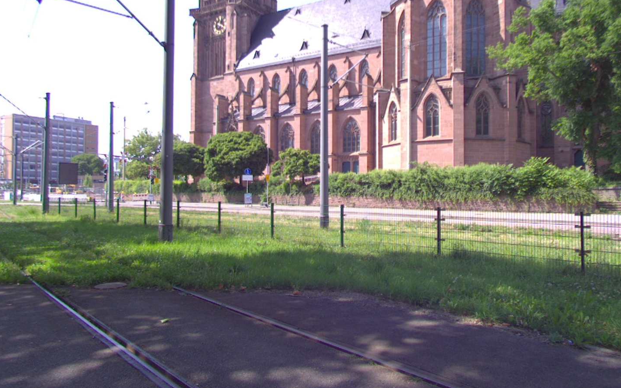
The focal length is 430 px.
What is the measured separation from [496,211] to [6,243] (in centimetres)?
2694

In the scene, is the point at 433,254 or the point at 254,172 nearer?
the point at 433,254

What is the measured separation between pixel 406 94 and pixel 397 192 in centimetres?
1054

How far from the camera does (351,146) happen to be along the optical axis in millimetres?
55779

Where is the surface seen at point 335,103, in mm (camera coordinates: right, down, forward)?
(3325, -11572, 56706)

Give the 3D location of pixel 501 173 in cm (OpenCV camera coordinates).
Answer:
(1290, -134, 2852)

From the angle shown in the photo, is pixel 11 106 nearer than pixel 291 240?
No

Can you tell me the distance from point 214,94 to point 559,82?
58.6 m

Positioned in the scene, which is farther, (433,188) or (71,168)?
(71,168)

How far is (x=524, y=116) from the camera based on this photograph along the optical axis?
40.1 meters

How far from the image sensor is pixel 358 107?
55.4 m

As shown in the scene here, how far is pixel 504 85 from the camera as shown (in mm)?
37909

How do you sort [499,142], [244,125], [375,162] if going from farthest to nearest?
[244,125], [375,162], [499,142]

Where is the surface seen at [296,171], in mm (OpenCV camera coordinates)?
(-1315, -2092, 41743)

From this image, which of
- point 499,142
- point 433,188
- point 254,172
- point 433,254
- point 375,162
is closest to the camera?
point 433,254

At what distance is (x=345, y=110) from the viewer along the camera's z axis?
183ft

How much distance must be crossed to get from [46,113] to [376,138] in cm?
2901

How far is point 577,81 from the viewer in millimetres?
27935

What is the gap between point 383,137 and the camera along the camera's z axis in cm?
4397

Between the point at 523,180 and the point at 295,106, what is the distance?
36.7 meters

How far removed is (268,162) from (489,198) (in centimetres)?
2677

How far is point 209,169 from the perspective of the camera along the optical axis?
1868 inches

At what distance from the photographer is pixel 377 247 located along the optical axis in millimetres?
11190
